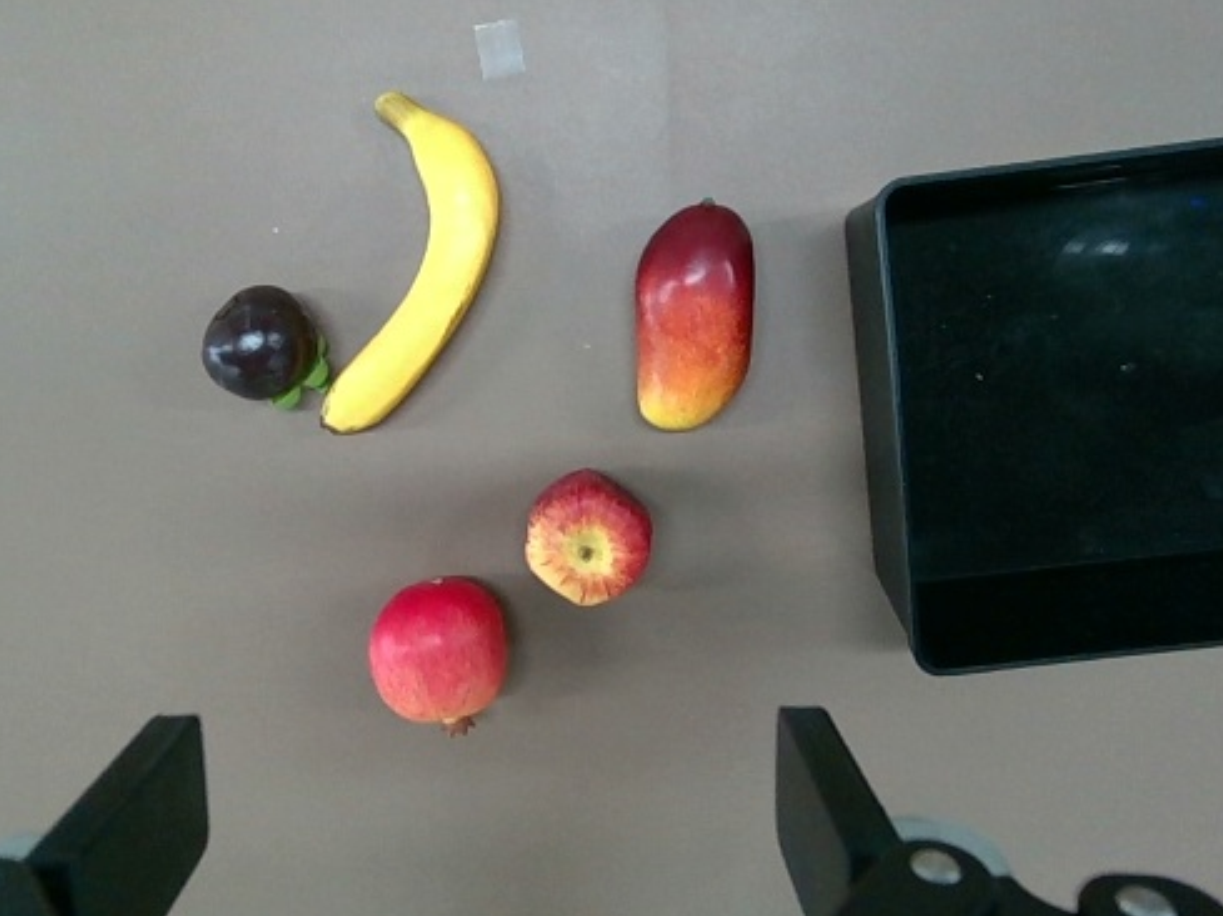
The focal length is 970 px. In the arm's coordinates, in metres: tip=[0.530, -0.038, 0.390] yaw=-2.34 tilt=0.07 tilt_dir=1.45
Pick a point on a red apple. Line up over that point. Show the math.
Red apple: at (586, 519)
Where the gripper would land: (578, 384)
Offset right in the picture ≈ 0.005 m
Offset up in the picture ≈ -0.063 m
Picture right, in the arm's axes = (cos(yaw), sin(yaw)) = (cos(-2.34), sin(-2.34)) = (-0.696, -0.718)
Picture up, in the arm's axes = (-sin(yaw), cos(yaw)) = (0.718, -0.696)
Move = offset right × picture right + offset up × picture up = 0.005 × (-0.696, -0.718) + (-0.063) × (0.718, -0.696) = (-0.049, 0.040) m
Goal = tip + move = (0.530, -0.038) + (-0.049, 0.040) = (0.481, 0.002) m
Length of the move = √((-0.049)² + 0.040²) = 0.063 m
Already lined up (within 0.02 m)? 0.063 ≥ 0.02, so no
